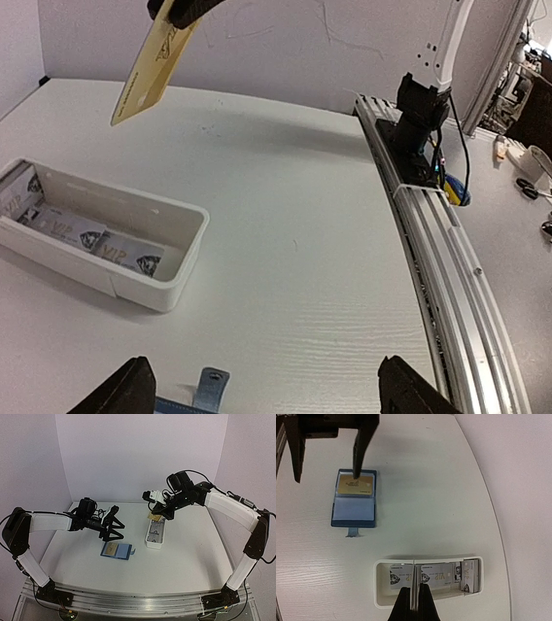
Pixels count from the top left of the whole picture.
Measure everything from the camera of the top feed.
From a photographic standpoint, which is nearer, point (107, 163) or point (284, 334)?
point (284, 334)

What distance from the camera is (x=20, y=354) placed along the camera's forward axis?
22.1 centimetres

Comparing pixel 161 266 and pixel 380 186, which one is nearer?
pixel 161 266

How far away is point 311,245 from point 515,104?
403.9 cm

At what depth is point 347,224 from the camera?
0.431m

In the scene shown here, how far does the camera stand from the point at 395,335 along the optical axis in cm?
32.0

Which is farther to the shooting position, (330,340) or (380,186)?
(380,186)

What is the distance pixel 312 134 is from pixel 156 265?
0.384 meters

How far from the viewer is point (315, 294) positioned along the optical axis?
1.126 feet

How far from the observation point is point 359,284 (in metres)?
0.363

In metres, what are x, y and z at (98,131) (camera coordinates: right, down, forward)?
(-0.290, -0.124, 0.483)

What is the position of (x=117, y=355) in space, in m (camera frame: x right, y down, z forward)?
(-0.140, 0.132, 0.250)

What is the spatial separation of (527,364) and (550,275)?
8.17 inches

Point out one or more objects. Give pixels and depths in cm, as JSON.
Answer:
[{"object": "aluminium rail", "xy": [431, 243], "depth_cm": 42.5}]

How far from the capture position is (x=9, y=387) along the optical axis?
0.196 metres

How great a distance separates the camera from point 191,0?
0.413 feet

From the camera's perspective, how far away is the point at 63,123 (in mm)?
482

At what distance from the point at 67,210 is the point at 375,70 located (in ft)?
2.112
